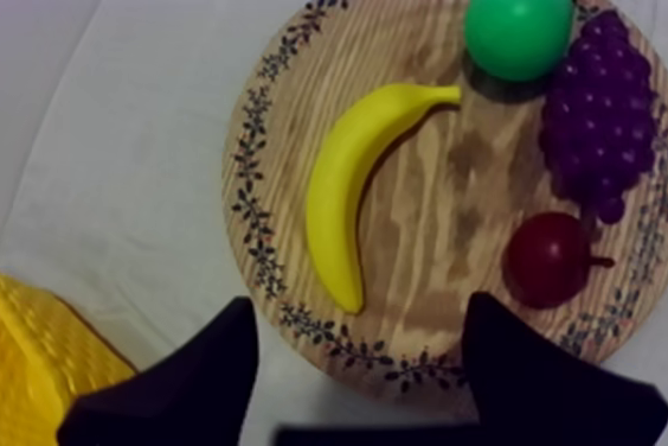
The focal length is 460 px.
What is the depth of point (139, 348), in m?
0.350
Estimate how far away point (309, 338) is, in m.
0.295
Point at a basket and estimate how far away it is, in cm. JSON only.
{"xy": [17, 367], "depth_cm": 36.3}
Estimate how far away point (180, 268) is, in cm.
34.8
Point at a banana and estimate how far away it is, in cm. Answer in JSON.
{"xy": [347, 196], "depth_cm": 28.4}
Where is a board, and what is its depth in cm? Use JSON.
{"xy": [442, 237], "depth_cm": 29.3}
